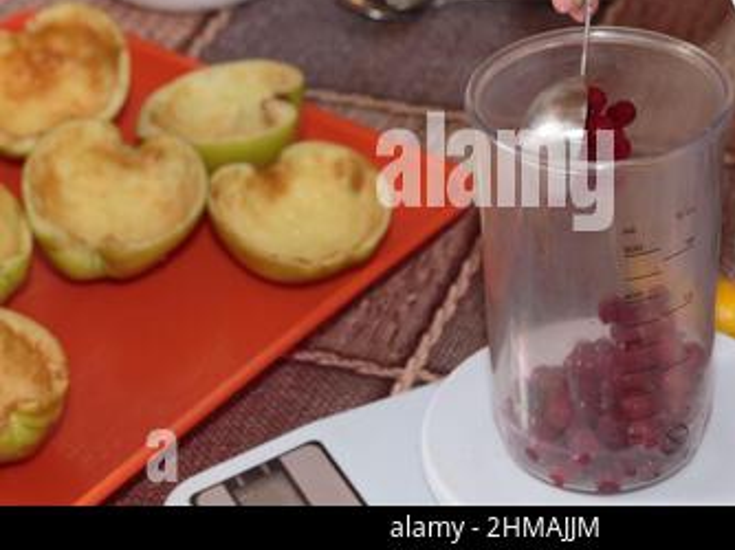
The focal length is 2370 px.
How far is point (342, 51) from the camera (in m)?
0.997
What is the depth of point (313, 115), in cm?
94.9
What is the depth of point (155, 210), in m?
0.884
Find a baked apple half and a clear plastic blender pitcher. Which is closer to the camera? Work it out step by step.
Baked apple half: at (111, 199), depth ≈ 88.5 cm
Clear plastic blender pitcher: at (612, 280), depth ≈ 75.0 cm
Depths: 75.0 < 88.5
Answer: clear plastic blender pitcher
